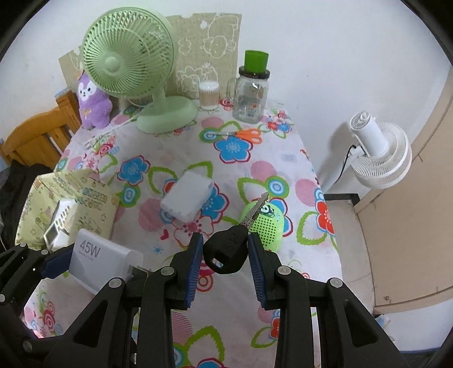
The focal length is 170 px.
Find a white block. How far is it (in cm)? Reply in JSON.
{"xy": [186, 197], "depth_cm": 27.1}
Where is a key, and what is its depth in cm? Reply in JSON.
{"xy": [225, 250], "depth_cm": 11.6}
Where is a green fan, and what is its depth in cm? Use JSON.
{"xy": [136, 60], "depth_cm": 19.9}
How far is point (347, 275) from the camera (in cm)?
87.6
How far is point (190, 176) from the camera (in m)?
0.292
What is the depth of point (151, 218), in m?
0.277
